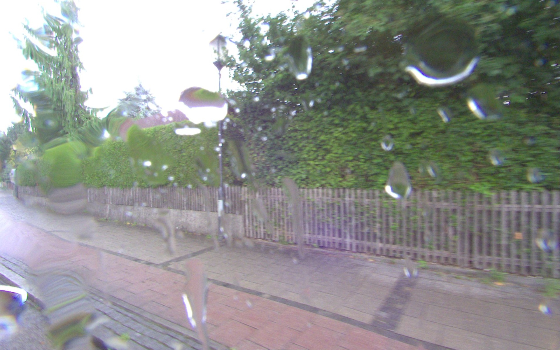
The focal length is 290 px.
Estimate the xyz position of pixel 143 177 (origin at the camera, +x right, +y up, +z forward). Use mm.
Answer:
(-3896, 85, 8124)

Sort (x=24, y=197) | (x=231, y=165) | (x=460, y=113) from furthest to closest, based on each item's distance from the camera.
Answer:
(x=24, y=197), (x=231, y=165), (x=460, y=113)

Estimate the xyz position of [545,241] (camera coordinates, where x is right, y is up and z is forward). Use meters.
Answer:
(3.13, -0.70, 3.37)

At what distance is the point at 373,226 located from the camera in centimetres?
438

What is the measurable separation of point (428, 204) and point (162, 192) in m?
6.38

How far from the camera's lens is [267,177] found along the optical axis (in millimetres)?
5618

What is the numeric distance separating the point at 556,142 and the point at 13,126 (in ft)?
203

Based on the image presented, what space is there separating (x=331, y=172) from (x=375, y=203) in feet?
3.24

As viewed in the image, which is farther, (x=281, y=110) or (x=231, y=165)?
(x=231, y=165)

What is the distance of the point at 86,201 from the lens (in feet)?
34.8

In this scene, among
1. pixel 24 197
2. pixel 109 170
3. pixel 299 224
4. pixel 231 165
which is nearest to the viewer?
pixel 299 224

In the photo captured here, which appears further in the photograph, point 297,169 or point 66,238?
point 66,238

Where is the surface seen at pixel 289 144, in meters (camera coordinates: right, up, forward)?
(0.16, 0.64, 5.32)

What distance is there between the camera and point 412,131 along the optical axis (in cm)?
410

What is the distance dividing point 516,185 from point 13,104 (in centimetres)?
2368

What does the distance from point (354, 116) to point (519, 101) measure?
204 cm

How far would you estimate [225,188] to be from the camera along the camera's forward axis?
623 cm

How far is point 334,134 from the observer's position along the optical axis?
191 inches

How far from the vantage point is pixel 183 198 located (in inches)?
281

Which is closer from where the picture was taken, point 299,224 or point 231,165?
point 299,224

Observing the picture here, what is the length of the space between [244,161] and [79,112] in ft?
53.4

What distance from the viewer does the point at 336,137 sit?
15.8 feet

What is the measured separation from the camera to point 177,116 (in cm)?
1308
